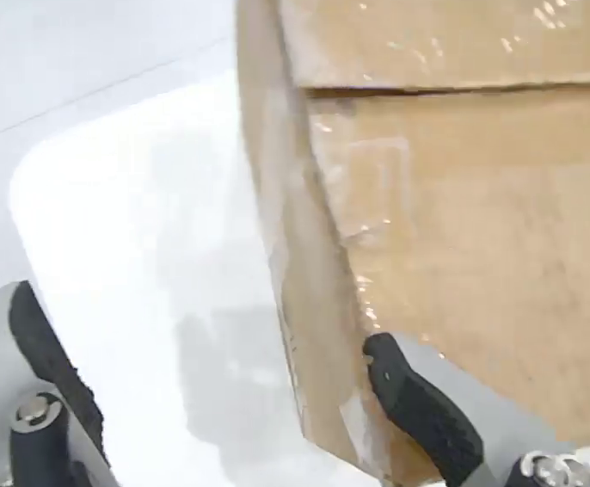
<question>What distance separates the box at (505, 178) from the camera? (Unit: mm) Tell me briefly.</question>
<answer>Close to 141 millimetres.</answer>
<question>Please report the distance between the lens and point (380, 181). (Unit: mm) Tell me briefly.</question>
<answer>Close to 130 millimetres.</answer>
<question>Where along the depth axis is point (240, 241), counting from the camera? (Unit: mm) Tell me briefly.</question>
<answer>Point (240, 241) sits about 289 millimetres away.</answer>
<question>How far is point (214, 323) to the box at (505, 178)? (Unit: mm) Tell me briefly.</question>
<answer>That's roughly 188 millimetres.</answer>
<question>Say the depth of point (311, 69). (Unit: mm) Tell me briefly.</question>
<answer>Estimated at 141 millimetres.</answer>
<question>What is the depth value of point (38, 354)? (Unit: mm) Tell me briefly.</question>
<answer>Somewhere near 80 millimetres.</answer>
